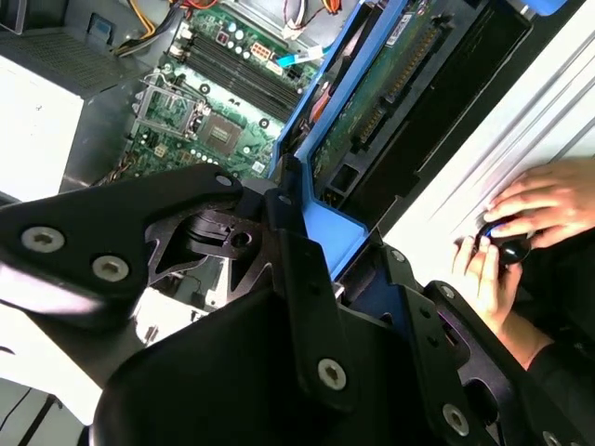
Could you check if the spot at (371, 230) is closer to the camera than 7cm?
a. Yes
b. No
b
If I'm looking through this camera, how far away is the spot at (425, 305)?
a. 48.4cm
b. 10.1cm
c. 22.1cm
b
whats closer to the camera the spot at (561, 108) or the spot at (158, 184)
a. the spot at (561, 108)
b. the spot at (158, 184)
b
